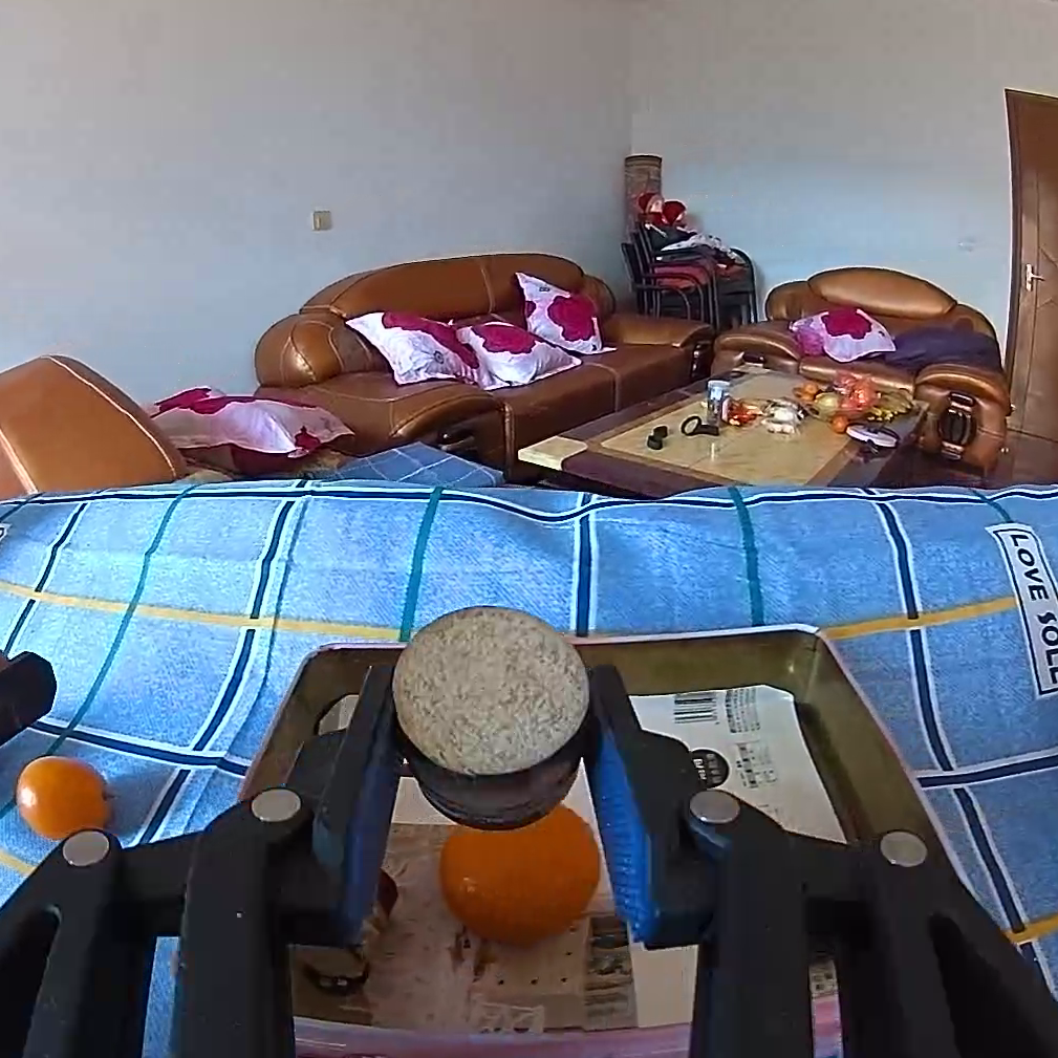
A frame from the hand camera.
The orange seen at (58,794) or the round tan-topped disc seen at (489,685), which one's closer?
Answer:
round tan-topped disc
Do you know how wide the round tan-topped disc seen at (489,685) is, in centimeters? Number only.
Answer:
3.2
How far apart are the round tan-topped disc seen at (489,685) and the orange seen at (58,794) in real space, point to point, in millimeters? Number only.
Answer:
196
